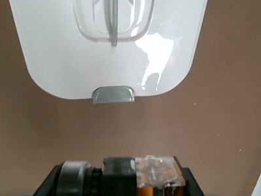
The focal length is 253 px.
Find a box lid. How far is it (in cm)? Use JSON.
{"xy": [52, 29], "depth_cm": 31.0}
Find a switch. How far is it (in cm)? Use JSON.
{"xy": [143, 193], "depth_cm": 11.7}
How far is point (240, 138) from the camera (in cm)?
76.7
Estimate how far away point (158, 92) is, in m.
0.398
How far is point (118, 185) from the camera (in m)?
0.118
